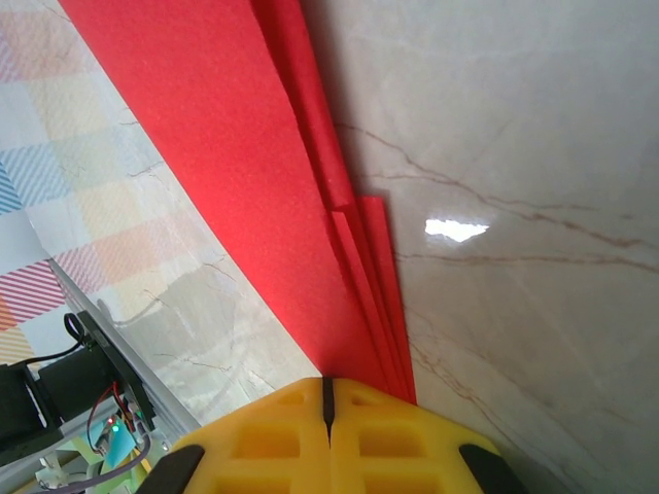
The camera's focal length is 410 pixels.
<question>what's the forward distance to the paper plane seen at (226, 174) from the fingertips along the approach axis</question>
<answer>1.4 centimeters</answer>
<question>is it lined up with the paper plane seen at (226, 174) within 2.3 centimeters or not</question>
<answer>No</answer>
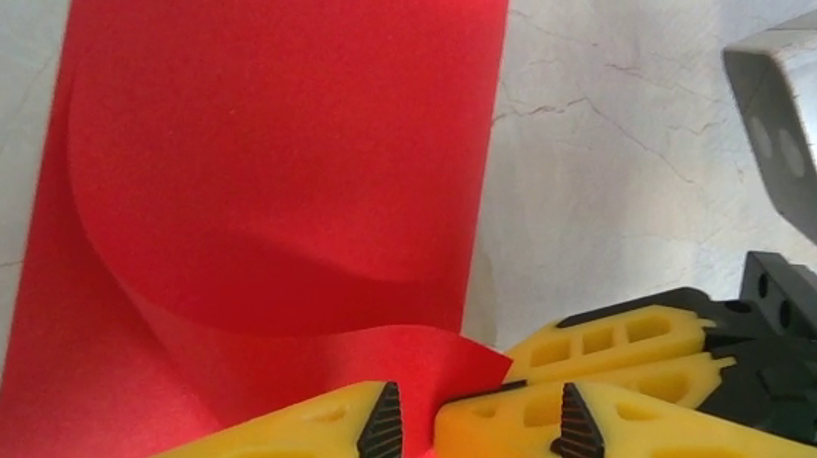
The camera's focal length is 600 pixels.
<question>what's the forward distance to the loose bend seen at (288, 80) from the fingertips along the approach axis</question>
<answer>4.6 centimeters</answer>
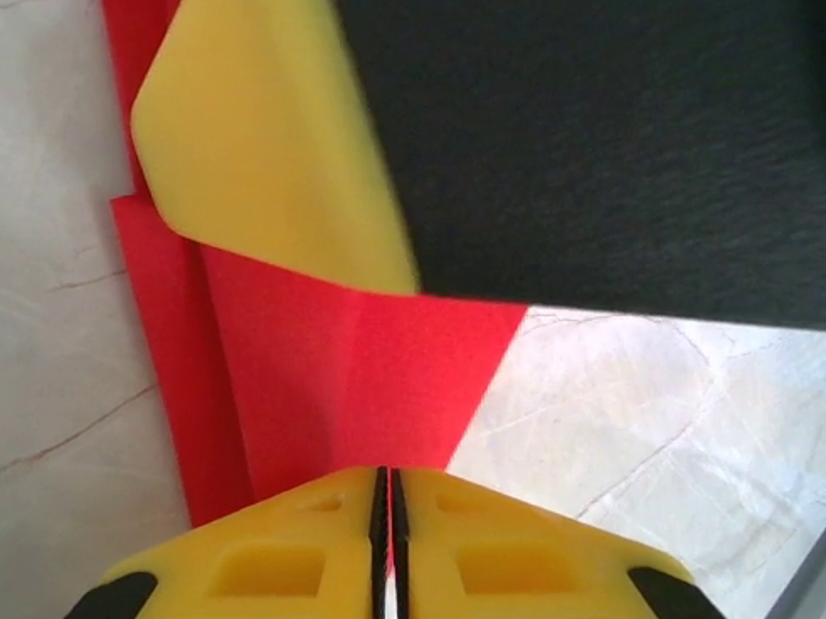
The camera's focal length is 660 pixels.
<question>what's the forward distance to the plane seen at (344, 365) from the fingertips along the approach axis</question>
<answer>1.7 centimeters</answer>
